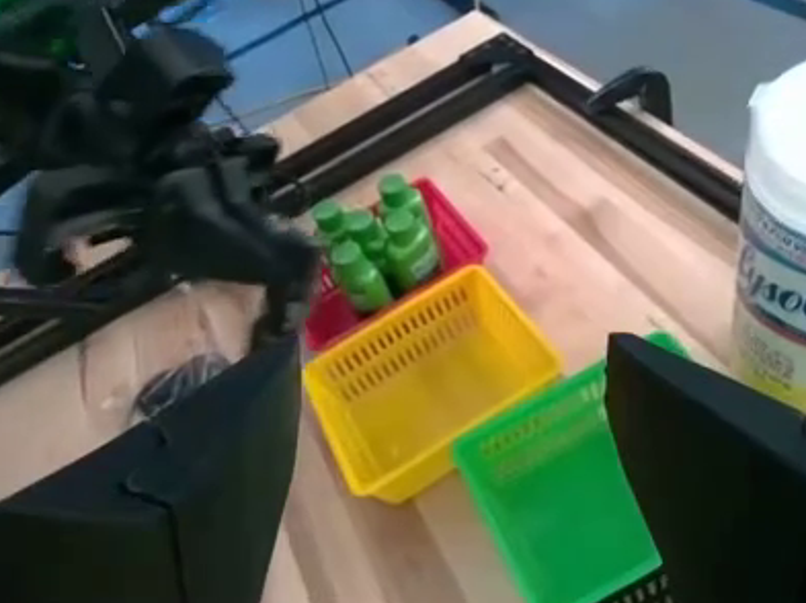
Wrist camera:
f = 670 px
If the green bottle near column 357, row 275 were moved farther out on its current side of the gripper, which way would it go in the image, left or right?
Left.

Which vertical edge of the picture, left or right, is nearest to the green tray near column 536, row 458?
Right.

